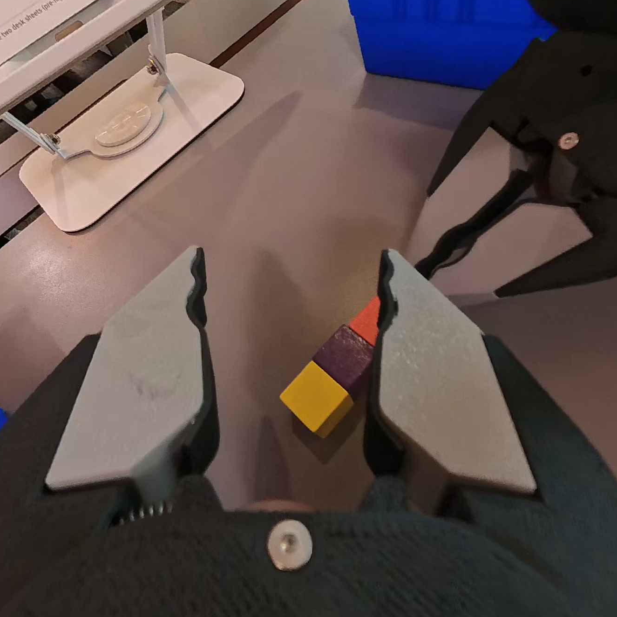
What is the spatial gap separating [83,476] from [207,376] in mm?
27

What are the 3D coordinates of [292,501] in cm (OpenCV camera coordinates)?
(-0.9, 9.4, 19.3)

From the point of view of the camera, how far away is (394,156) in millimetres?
275

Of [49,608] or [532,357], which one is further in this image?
[532,357]

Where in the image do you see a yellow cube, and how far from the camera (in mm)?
(318, 397), 187 mm

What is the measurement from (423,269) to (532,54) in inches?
3.90

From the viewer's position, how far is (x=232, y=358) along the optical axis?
0.234 metres

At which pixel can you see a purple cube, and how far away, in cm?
[347,356], 19.2 cm

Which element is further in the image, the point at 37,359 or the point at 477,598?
the point at 37,359

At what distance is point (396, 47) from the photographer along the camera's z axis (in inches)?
11.15

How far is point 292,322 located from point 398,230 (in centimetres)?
9.2

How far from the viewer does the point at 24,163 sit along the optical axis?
15.16 inches

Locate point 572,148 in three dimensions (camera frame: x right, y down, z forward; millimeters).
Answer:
(92, -57, 132)

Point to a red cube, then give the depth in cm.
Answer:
[365, 318], 19.8 cm

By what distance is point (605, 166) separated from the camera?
12.6 centimetres

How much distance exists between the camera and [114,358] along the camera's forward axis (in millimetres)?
82

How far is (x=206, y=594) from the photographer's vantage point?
4.7 centimetres

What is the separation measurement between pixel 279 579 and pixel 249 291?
0.695 ft

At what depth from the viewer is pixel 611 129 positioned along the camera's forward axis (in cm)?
12.4

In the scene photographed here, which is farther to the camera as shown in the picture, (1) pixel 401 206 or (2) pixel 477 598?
(1) pixel 401 206
